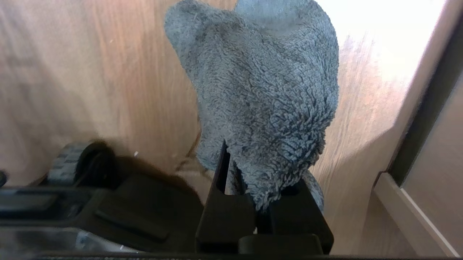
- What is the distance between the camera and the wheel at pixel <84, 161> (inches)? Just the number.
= 17.7
